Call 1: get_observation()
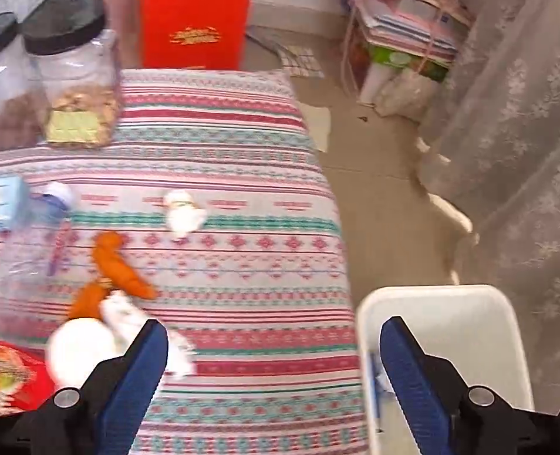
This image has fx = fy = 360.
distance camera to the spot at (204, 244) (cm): 35.1
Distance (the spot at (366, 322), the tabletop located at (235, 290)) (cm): 13.3
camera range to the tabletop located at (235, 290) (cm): 33.3
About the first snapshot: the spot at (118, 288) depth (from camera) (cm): 29.7
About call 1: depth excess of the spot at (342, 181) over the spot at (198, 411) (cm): 52.9
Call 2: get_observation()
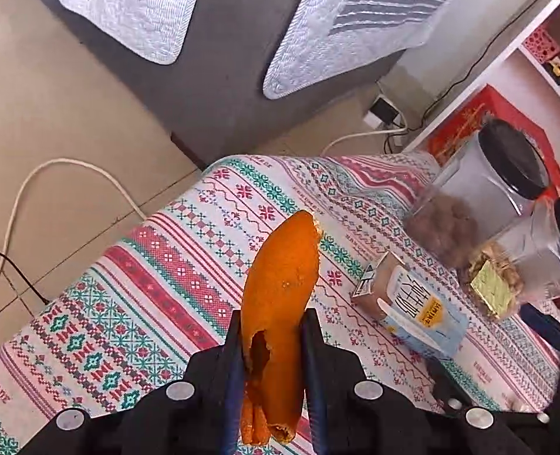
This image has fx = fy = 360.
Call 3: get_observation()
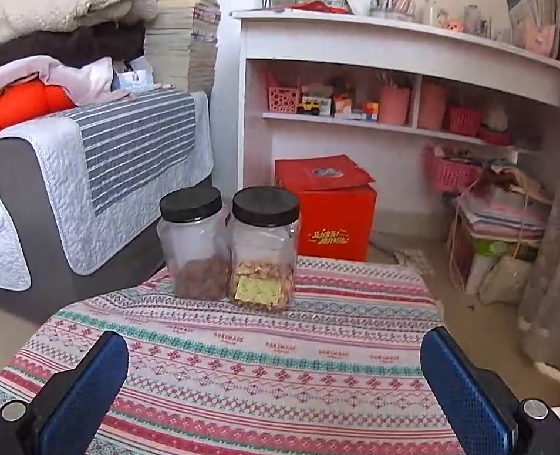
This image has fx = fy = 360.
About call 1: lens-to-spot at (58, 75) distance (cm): 28.7
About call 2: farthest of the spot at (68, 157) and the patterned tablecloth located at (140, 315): spot at (68, 157)
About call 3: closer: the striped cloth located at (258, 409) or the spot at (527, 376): striped cloth located at (258, 409)
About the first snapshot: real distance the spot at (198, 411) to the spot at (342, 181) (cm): 62.5
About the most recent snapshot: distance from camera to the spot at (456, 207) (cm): 103.1
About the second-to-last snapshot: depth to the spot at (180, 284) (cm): 25.9
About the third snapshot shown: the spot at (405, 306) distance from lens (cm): 54.9
